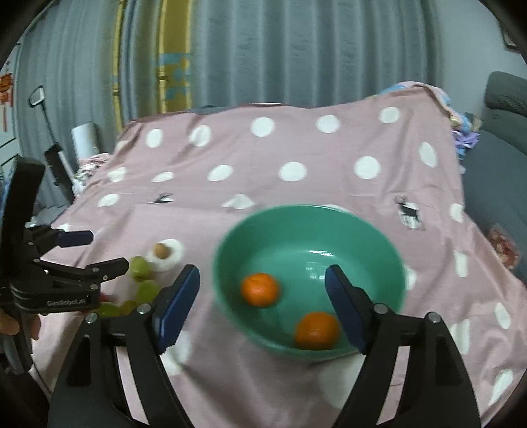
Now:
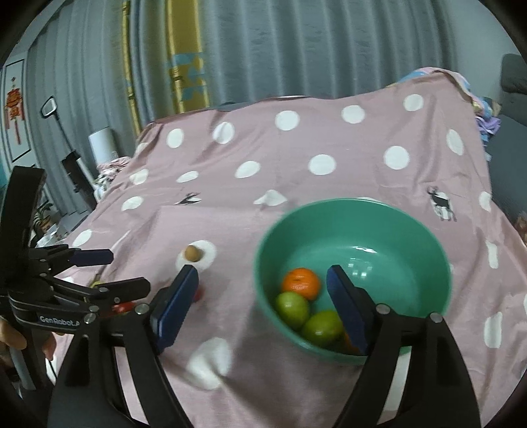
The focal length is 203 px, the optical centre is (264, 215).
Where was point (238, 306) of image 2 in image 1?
[199, 301]
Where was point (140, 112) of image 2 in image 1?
[123, 109]
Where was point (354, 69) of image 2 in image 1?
[336, 80]
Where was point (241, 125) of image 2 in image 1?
[218, 129]
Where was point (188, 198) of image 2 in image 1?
[162, 198]
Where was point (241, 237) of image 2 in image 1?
[208, 238]
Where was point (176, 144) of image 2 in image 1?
[154, 143]
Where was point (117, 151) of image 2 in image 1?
[98, 147]
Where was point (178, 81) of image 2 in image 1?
[163, 81]
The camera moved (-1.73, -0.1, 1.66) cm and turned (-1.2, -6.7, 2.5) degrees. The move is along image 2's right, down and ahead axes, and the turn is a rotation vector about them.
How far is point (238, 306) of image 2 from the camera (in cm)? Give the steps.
Same point in image 1: (199, 301)
Lens distortion: too large to triangulate
Estimated depth ≈ 20.1 cm
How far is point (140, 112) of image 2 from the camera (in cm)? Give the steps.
Same point in image 1: (123, 109)
Lens distortion: too large to triangulate
Estimated depth ≈ 87.8 cm
